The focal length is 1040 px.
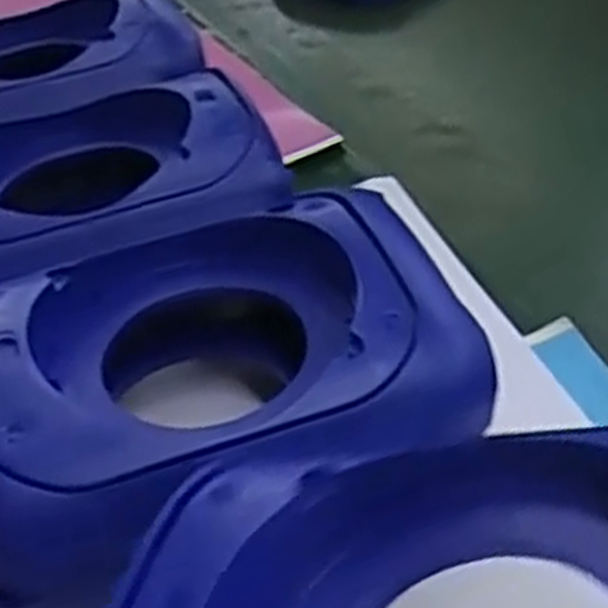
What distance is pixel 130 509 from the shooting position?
40.2cm

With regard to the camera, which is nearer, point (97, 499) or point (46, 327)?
point (97, 499)

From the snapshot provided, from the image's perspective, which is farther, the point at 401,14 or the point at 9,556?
the point at 401,14

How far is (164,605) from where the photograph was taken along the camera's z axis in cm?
31.1

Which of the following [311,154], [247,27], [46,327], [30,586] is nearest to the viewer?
[30,586]

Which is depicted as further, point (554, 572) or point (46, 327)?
point (46, 327)

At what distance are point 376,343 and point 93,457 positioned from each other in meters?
0.124

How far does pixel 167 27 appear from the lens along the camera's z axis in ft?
2.390

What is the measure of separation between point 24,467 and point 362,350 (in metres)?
0.143

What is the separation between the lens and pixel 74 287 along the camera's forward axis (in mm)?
497

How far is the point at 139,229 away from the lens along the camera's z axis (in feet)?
1.760

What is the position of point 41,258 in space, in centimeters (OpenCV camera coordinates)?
(-13.0, -2.3, 51.9)

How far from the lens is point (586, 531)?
299 mm

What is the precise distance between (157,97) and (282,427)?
11.54 inches

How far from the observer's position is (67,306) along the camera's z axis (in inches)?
19.34

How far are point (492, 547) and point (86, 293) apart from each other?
0.845 ft

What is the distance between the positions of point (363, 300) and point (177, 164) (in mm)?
166

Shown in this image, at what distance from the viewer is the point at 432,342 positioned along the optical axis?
444 mm

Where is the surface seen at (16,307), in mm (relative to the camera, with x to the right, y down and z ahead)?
(-129, 1, 472)

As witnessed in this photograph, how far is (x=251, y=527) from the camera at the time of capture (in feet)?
1.042

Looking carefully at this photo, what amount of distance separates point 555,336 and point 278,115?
1.060 feet

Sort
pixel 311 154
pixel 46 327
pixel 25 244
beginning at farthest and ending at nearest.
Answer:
pixel 311 154, pixel 25 244, pixel 46 327

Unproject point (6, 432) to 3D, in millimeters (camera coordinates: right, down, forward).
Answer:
(-116, 50, 412)
